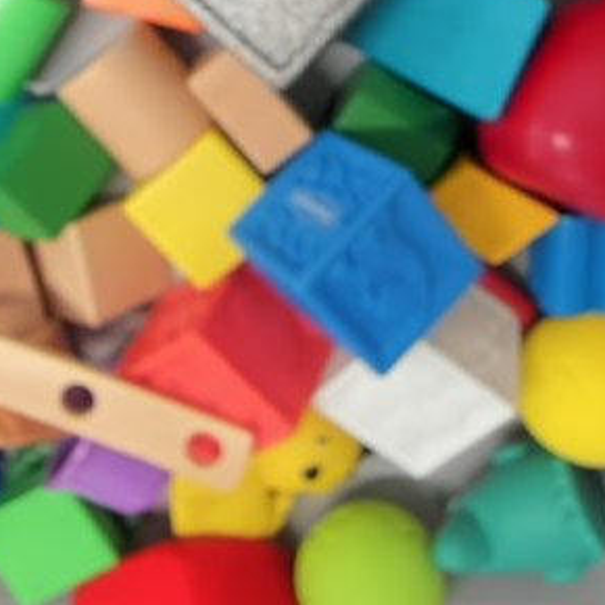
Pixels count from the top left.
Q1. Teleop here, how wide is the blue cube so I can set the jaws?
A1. About 75 millimetres.

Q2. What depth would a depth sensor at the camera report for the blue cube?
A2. About 338 millimetres.

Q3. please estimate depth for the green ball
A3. About 420 millimetres.

